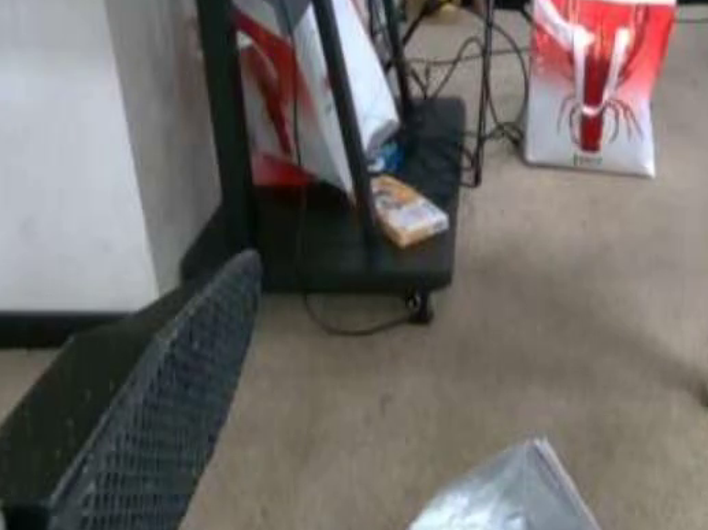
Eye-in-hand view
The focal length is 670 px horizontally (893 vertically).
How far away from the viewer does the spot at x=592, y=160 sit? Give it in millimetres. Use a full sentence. The z-distance from the camera to the spot at x=592, y=160 is 1380mm.
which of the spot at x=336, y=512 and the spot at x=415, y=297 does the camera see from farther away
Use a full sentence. Of the two, the spot at x=336, y=512 and the spot at x=415, y=297, the farther is the spot at x=415, y=297.
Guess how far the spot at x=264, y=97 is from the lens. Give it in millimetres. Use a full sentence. The camera sees the spot at x=264, y=97 at a depth of 1146mm.
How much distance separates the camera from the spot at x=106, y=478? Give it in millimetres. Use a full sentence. The spot at x=106, y=478 lies at roughly 74mm from the camera.
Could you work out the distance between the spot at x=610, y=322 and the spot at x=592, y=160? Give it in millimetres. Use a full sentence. Measured in 3D, the distance from the spot at x=610, y=322 to the spot at x=592, y=160 is 482mm.
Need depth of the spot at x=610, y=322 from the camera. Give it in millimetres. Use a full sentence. The camera is separated from the spot at x=610, y=322 by 979mm.
